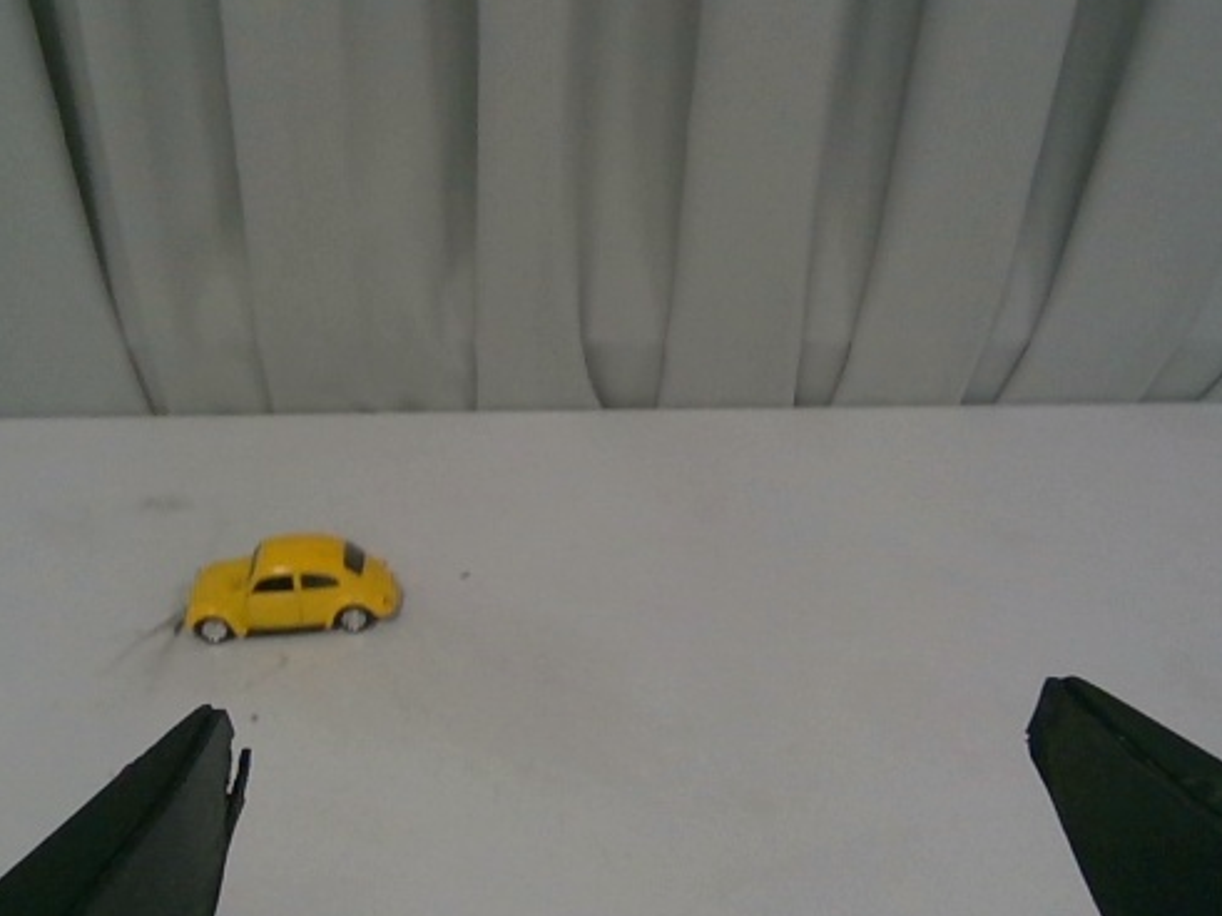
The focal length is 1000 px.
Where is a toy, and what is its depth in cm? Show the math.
Pixel: (299, 583)
Edge pixels: (192, 595), (390, 577)
Apparent size = √((390 - 192)² + (595 - 577)²) = 199 px
True size ≈ 9.9 cm
Depth = focal length × true size / apparent size = 1000 × 9.9 / 199 = 49.7 cm
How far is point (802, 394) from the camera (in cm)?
70.5
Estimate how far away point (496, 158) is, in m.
0.587
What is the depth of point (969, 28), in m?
0.554
